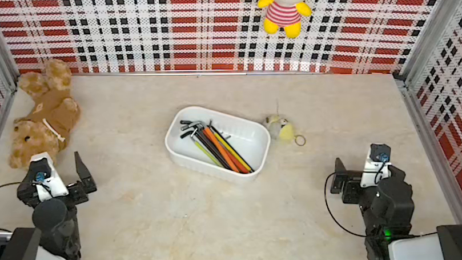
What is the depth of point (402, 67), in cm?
125.4
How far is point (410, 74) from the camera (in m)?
1.236
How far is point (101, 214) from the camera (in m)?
0.968
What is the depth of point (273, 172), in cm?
102.5
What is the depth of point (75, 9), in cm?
111.2
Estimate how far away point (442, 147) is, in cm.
112.9
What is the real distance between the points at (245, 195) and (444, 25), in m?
0.686
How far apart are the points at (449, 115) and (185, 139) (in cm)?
69.5
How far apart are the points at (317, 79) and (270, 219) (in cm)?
51.2
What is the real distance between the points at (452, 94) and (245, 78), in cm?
54.8
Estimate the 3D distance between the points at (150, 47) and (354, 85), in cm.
61.4
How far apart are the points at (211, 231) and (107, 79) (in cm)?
58.5
